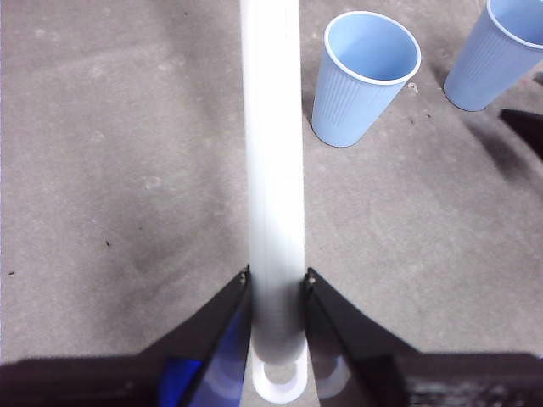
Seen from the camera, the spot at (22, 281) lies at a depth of 30.1 centimeters.
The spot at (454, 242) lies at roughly 37.3 centimeters from the camera.
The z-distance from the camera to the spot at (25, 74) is 39.0 centimeters.
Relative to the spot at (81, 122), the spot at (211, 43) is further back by 7.4 centimeters.
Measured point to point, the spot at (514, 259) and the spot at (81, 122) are 43.8 centimeters apart.
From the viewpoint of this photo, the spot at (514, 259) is 37.4 centimeters away.
